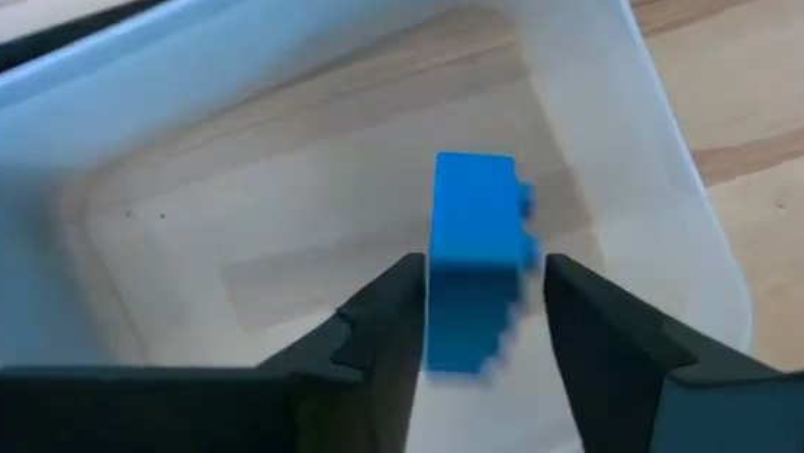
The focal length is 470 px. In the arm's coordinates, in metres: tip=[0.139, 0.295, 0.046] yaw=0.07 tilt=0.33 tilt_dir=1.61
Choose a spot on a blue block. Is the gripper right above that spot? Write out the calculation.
Blue block: at (475, 222)
Going straight down, the gripper lands at: (492, 278)
Gap right in the picture ≈ -0.004 m
Gap up in the picture ≈ 0.013 m
Picture right, in the arm's axes = (cos(yaw), sin(yaw)) = (cos(0.07), sin(0.07)) = (0.998, 0.070)
Picture up, in the arm's axes = (-sin(yaw), cos(yaw)) = (-0.070, 0.998)
Move = gap right × picture right + gap up × picture up = -0.004 × (0.998, 0.070) + 0.013 × (-0.070, 0.998) = (-0.005, 0.013) m
New position = tip + move = (0.139, 0.295) + (-0.005, 0.013) = (0.134, 0.308) m
Length of the move = √((-0.005)² + 0.013²) = 0.014 m
Lined up (within 0.02 m)? 0.014 < 0.02, so yes
